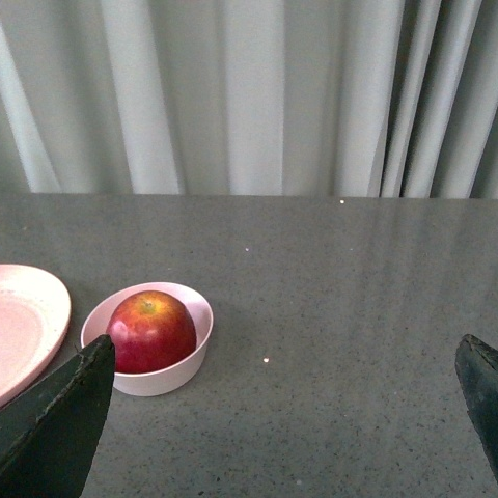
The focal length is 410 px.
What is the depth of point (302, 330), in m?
0.442
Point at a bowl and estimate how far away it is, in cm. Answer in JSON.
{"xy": [158, 383], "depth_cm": 35.8}
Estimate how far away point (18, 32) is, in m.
0.586
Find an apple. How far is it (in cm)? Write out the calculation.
Location: (150, 329)
Opposite edges: (141, 291), (160, 369)
Size in the image = √((160 - 141)² + (369 - 291)²) = 80 px
Actual size ≈ 7.2 cm
Depth = focal length × actual size / size in the image = 410 × 7.2 / 80 = 36.9 cm
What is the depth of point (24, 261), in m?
0.556
